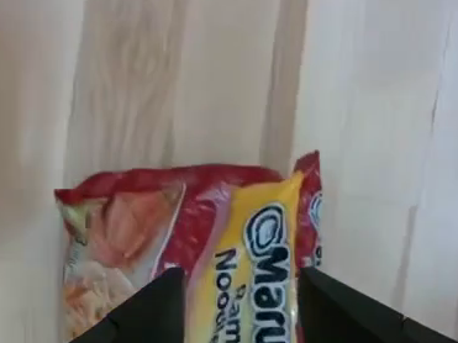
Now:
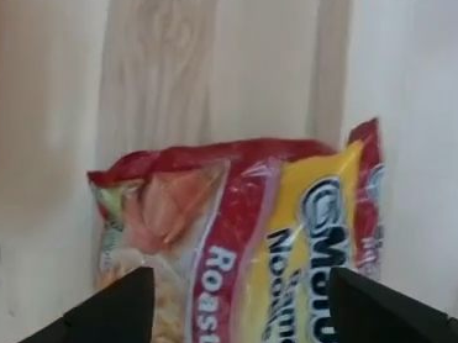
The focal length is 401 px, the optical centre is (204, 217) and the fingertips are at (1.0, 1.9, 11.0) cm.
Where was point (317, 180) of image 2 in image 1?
[263, 205]
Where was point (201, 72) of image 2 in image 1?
[166, 100]
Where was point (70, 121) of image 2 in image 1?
[41, 140]
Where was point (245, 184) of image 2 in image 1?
[198, 206]
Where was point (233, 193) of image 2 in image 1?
[188, 214]
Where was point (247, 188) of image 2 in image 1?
[200, 210]
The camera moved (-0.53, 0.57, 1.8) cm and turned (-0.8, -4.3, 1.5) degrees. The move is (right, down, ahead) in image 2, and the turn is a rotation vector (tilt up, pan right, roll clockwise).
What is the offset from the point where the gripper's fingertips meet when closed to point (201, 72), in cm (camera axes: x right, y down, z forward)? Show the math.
In image 1: (166, 100)
Lens distortion: small
With the camera's turn undone = (166, 100) rotated by (0.8, 4.3, -1.5) degrees = (193, 95)
Disparity in y = 95 - 72 = 23 px
Pixels from centre = 95 - 217 = -122 px
Depth = (focal length * move down - pixels from centre * move ahead) / disparity = (401 * 0.57 - (-122) * 1.8) / 23 = (228.57 - (-219.6)) / 23 = 448.17 / 23 = 19.5 cm
Right of the camera = (x - centre x) * depth / focal length = (201 - 204) * 19.5 / 401 = -0.1 cm
Down from the camera = (y - centre y) * depth / focal length = (72 - 217) * 19.5 / 401 = -7.1 cm
Offset = (right, down, depth) - fingertips = (-0.1, -7.1, 19.5) - (1.0, 1.9, 11.0) = (-1.1, -9.0, 8.5) cm
Between the fingers? no
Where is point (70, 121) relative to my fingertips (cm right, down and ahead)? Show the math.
In image 1: (41, 140)
Lens distortion: small
With the camera's turn undone = (41, 140) rotated by (0.8, 4.3, -1.5) degrees = (73, 140)
Disparity in y = 140 - 121 = 19 px
Pixels from centre = 140 - 217 = -77 px
Depth = (focal length * move down - pixels from centre * move ahead) / disparity = (401 * 0.57 - (-77) * 1.8) / 19 = (228.57 - (-138.6)) / 19 = 367.17 / 19 = 19.3 cm
Right of the camera = (x - centre x) * depth / focal length = (70 - 204) * 19.3 / 401 = -6.4 cm
Down from the camera = (y - centre y) * depth / focal length = (121 - 217) * 19.3 / 401 = -4.6 cm
Offset = (right, down, depth) - fingertips = (-6.4, -4.6, 19.3) - (1.0, 1.9, 11.0) = (-7.4, -6.5, 8.3) cm
Between the fingers? no
